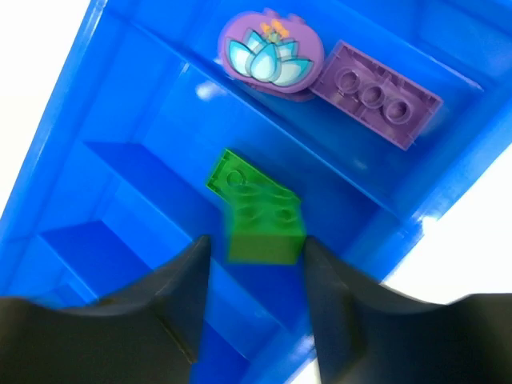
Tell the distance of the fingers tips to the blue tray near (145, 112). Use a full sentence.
Distance from the claw tips to the blue tray near (145, 112) is estimated at 14.9 cm.
